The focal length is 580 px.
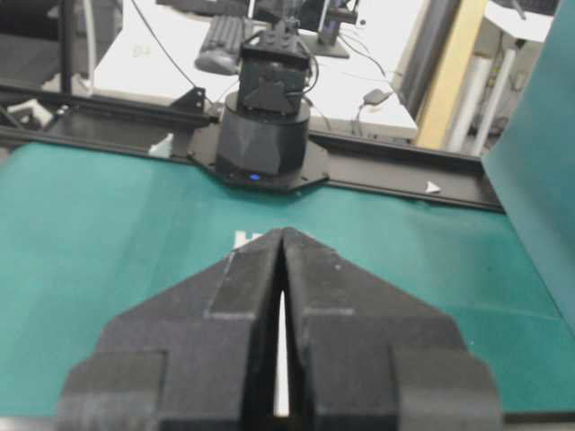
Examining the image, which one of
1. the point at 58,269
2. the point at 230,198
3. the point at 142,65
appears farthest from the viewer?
the point at 142,65

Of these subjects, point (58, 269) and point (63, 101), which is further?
point (63, 101)

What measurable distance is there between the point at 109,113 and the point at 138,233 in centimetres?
28.0

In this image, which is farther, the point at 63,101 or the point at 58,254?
the point at 63,101

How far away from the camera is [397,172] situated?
2.408ft

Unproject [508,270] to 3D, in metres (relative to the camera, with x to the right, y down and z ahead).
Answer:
(0.222, 0.046, 0.577)

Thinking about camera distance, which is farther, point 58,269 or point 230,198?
point 230,198

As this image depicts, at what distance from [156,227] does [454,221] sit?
32.6 centimetres

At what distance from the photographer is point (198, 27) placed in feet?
4.08

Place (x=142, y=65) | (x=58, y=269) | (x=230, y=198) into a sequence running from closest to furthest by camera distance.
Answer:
(x=58, y=269) < (x=230, y=198) < (x=142, y=65)

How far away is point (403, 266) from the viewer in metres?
0.55

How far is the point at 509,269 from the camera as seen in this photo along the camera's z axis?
0.58 meters

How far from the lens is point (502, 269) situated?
57.7cm

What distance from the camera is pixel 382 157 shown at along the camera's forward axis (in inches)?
30.29

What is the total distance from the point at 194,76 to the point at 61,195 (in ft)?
1.58

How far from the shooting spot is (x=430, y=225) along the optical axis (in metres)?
0.63

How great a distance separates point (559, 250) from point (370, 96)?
63.2 cm

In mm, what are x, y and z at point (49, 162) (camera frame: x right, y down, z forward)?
(-239, -63, 597)

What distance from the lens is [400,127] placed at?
3.373 ft

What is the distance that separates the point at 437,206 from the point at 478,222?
0.159 ft

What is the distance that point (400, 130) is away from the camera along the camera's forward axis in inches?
40.54

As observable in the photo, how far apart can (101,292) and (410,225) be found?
1.079ft

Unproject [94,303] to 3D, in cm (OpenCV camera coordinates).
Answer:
(-13.9, 5.8, 43.1)
